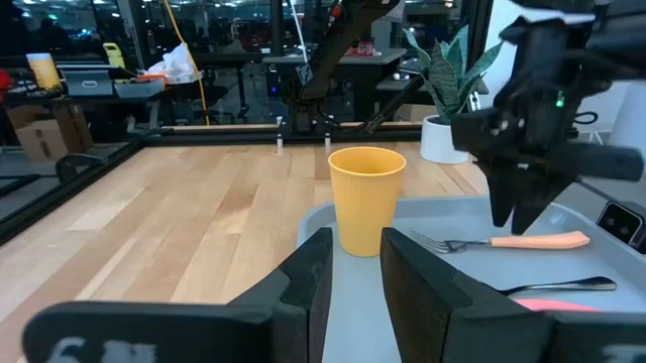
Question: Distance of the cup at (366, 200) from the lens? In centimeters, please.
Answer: approx. 34.3 centimeters

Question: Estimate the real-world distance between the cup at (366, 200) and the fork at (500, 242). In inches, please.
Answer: approx. 7.4 inches

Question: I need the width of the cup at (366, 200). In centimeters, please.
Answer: approx. 6.7 centimeters

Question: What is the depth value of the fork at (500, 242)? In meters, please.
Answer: approx. 0.398 meters

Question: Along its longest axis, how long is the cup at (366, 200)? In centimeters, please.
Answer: approx. 13.0 centimeters

